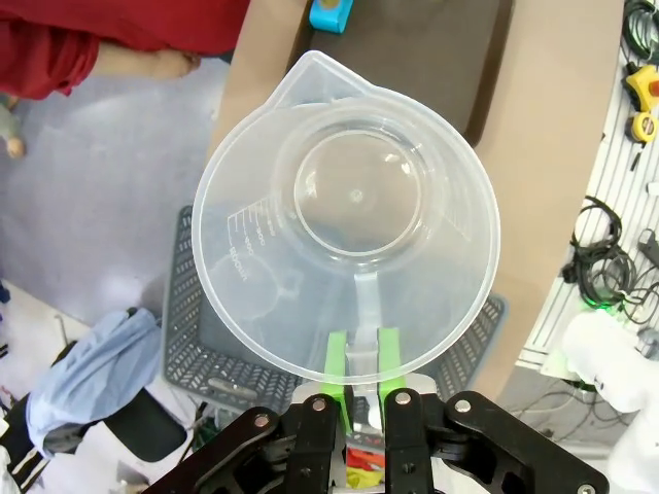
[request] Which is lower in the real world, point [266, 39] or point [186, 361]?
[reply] point [266, 39]
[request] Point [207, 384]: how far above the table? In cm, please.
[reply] 9.4
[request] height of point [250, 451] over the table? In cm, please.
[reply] 48.3
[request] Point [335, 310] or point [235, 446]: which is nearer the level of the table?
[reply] point [335, 310]
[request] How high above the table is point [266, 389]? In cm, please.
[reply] 6.0
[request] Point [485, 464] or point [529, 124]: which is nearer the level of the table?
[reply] point [529, 124]
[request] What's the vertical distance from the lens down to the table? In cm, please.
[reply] 55.1
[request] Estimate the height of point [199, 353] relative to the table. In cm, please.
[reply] 3.2
